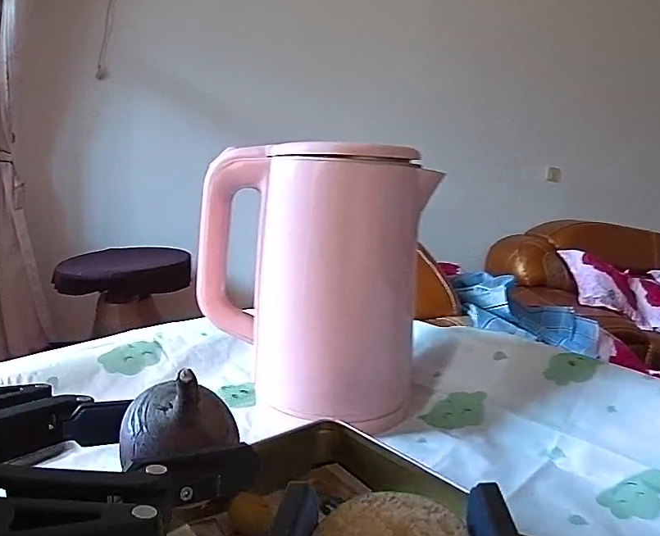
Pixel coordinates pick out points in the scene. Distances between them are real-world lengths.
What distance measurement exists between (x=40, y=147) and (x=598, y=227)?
10.127 ft

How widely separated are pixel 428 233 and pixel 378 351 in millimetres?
2369

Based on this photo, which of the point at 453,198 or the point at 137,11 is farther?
the point at 453,198

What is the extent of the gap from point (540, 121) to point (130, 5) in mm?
2326

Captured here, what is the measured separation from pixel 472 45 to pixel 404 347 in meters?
2.62

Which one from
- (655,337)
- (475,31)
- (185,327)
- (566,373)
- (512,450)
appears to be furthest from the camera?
(475,31)

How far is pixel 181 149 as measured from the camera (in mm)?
2346

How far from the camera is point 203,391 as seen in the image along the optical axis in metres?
0.19

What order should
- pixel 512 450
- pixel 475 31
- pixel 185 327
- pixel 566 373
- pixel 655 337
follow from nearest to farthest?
pixel 512 450 → pixel 566 373 → pixel 185 327 → pixel 655 337 → pixel 475 31

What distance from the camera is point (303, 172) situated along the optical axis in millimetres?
370

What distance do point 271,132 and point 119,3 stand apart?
1.08 metres

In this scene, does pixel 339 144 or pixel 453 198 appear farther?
pixel 453 198

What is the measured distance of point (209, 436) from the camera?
0.569 feet

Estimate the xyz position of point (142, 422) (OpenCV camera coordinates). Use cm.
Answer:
(-7.2, 5.5, 17.3)

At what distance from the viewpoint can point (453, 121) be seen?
8.574ft

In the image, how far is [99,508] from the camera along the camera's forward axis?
112 millimetres

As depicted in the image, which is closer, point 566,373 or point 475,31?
point 566,373

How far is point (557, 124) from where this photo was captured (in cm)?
273.4

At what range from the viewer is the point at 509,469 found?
33.7 centimetres

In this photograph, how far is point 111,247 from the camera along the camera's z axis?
7.683 ft

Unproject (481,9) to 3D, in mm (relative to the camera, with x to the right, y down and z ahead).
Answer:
(795, -1519, 2520)

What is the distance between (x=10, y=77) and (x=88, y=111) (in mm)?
466

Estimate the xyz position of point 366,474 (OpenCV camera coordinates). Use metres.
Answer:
(0.022, 0.133, 0.307)
